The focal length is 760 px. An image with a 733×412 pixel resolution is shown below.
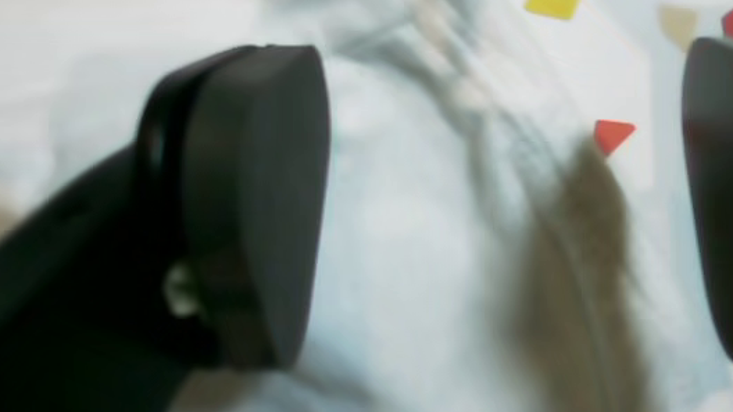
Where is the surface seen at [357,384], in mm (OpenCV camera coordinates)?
(-1, 29, 130)

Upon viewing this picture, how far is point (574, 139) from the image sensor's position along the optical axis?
12.9 centimetres

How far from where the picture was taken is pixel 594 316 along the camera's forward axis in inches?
5.20

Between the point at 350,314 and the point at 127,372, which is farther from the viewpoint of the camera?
the point at 350,314

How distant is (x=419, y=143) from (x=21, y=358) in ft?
0.230

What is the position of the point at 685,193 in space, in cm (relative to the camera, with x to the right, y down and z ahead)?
(5.8, -0.2, 13.2)

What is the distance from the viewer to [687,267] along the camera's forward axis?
13.3 centimetres

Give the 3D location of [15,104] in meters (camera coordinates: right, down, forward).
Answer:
(-0.052, -0.016, 0.124)

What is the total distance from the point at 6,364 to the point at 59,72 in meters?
0.066

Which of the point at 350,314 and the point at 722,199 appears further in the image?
the point at 350,314

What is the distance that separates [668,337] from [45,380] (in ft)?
0.333

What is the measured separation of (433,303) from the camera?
0.129m

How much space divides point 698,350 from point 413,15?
7.9 centimetres

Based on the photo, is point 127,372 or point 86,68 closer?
point 127,372

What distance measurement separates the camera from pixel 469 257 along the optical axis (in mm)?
129

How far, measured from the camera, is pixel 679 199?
0.433ft

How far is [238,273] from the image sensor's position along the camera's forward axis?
0.085 m

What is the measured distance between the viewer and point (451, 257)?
128 mm

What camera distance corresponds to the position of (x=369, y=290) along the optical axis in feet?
0.417

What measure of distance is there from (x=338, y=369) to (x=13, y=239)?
0.062 meters
